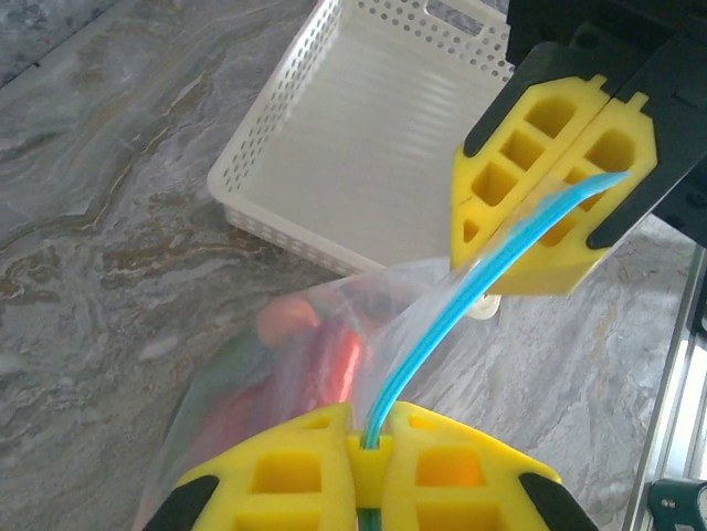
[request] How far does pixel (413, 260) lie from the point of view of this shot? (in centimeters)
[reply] approx. 43.9 centimeters
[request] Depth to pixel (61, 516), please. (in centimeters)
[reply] approx. 31.3 centimeters
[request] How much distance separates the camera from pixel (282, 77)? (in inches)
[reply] approx. 15.4 inches
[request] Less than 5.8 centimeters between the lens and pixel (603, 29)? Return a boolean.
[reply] false
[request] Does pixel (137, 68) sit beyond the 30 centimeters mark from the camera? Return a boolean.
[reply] true
